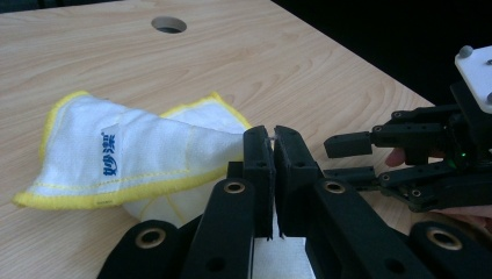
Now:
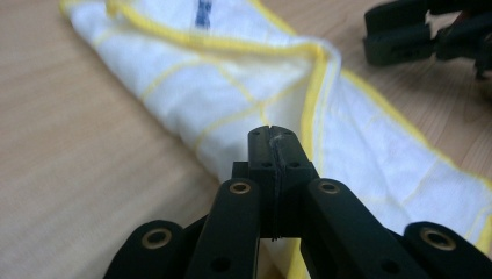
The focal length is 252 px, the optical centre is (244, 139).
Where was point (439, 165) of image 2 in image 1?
hidden
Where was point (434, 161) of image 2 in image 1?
hidden
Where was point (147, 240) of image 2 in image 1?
on the gripper
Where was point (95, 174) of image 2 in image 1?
out of view
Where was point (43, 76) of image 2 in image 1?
hidden
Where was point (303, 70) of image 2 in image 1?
hidden
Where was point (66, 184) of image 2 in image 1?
out of view
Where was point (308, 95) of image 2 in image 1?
hidden
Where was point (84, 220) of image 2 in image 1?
out of view
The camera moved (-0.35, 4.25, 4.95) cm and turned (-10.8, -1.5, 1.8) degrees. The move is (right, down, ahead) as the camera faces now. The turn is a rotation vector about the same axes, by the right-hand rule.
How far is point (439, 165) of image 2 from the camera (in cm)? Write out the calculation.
Match in image 1: hidden, so can't triangulate
Depth by eye ~ 16.1 cm
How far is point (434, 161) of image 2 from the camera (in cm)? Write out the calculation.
Match in image 1: hidden, so can't triangulate
Depth by eye ~ 16.2 cm
